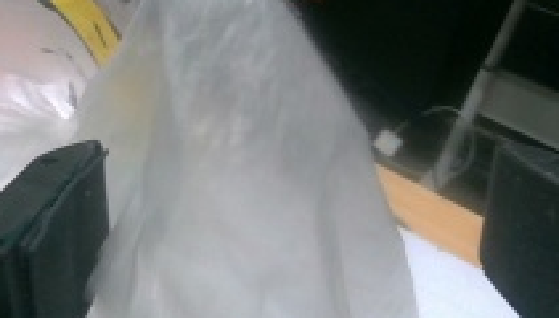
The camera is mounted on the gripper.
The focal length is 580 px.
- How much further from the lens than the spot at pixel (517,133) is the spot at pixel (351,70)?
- Approx. 1.3 feet
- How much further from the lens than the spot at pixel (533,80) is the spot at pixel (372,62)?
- Approx. 1.4 feet
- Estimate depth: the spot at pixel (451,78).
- Approx. 5.6 feet
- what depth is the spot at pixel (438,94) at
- Approx. 5.8 feet
